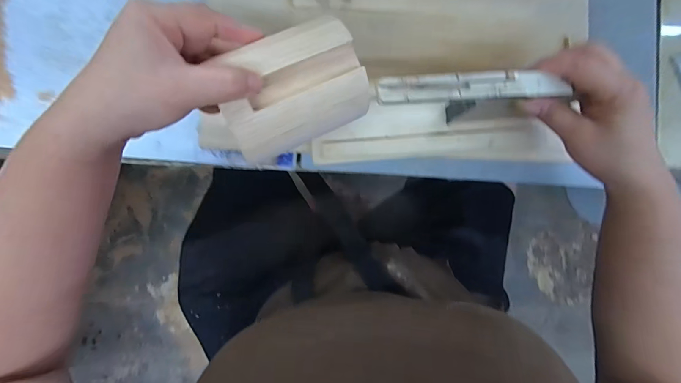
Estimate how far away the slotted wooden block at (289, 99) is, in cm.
23.0
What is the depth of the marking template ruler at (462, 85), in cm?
24.9
